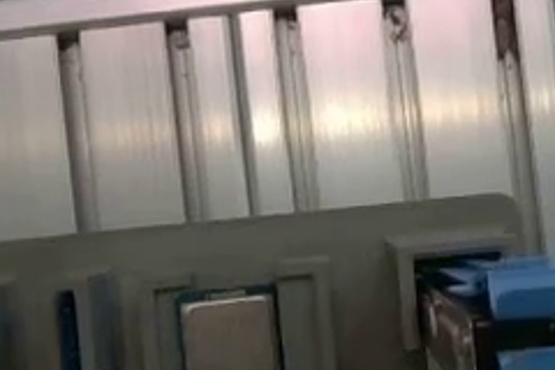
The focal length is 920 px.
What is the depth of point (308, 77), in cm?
33.6
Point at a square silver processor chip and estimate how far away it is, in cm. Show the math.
Position in the image: (232, 334)
Opposite edges: (184, 347), (277, 339)
Size in the image = √((277 − 184)² + (347 − 339)²) = 93 px
True size ≈ 3.1 cm
Depth = focal length × true size / size in the image = 920 × 3.1 / 93 = 30.7 cm
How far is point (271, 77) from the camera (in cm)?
33.5
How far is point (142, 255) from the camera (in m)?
0.32
